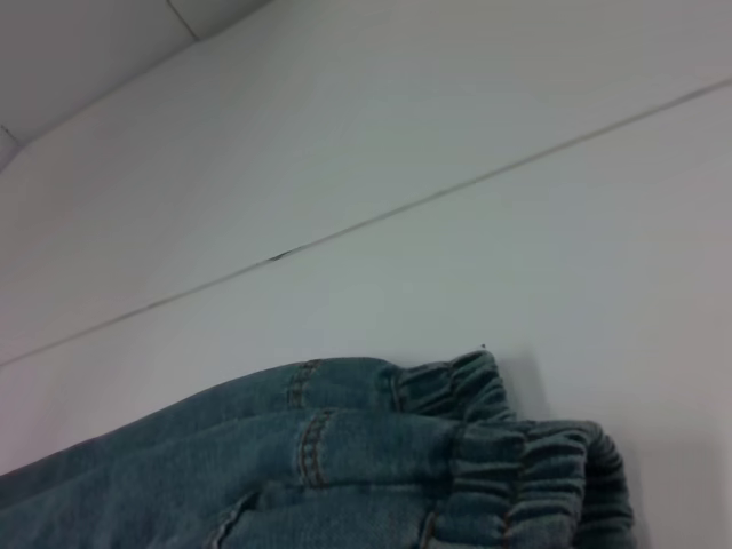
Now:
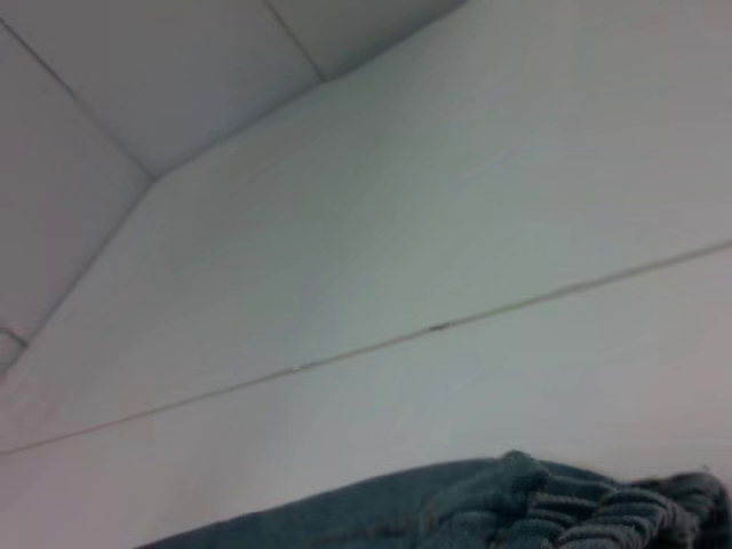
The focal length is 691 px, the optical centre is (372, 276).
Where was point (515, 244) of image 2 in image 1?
[355, 179]
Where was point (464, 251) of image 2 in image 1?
[311, 188]
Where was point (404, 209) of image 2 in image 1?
[261, 156]
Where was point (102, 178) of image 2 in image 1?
out of view
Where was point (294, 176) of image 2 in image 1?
[162, 132]
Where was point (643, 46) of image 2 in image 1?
out of view
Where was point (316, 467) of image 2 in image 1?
[158, 393]
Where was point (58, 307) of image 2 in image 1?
out of view
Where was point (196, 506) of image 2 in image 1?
[42, 442]
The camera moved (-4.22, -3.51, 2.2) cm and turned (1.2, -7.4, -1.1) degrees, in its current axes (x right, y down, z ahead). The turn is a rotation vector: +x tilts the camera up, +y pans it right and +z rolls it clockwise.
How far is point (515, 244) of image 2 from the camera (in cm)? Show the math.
Match in image 1: (355, 179)
Lens distortion: small
Without the rotation = (355, 179) rotated by (-1.2, 7.4, 1.1) degrees = (446, 194)
Parallax in x = 446 - 515 = -69 px
Pixels from centre = 446 - 372 = 74 px
Depth = (focal length · move right - pixels from centre · move ahead) / parallax = (691 · (-4.22) - 74 · 2.2) / (-69) = (-2916.02 - 162.8) / (-69) = -3078.82 / (-69) = 44.6 cm
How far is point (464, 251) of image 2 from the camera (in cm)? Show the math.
Match in image 1: (311, 188)
Lens distortion: small
Without the rotation = (311, 188) rotated by (-1.2, 7.4, 1.1) degrees = (402, 203)
Parallax in x = 402 - 464 = -62 px
Pixels from centre = 402 - 372 = 30 px
Depth = (focal length · move right - pixels from centre · move ahead) / parallax = (691 · (-4.22) - 30 · 2.2) / (-62) = (-2916.02 - 66) / (-62) = -2982.02 / (-62) = 48.1 cm
